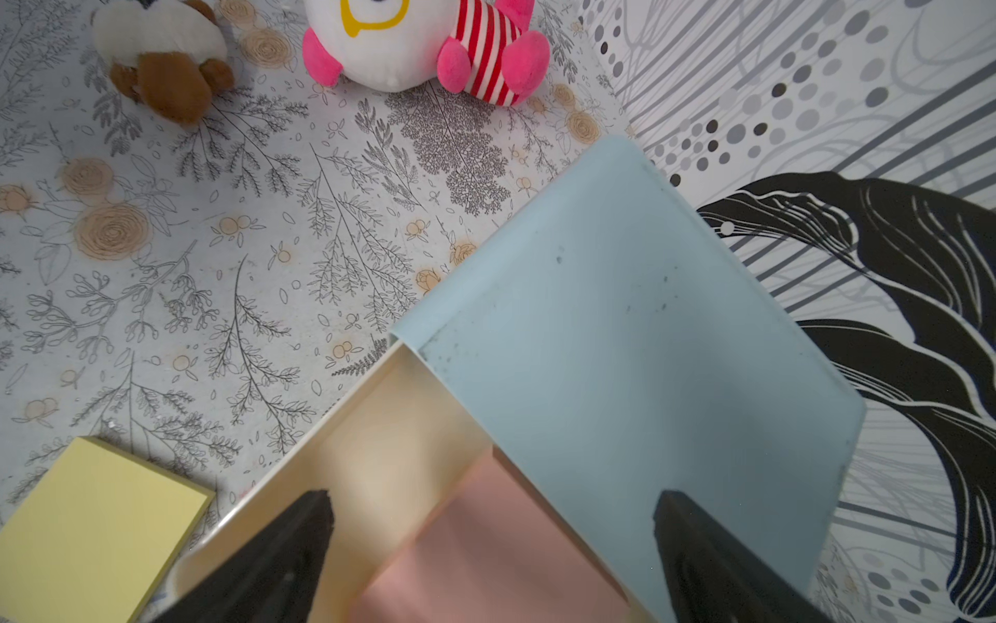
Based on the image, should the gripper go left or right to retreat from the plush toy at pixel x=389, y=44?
Right.
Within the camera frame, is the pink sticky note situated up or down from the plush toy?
Down.
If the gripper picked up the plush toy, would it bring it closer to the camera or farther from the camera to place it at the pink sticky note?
Closer.
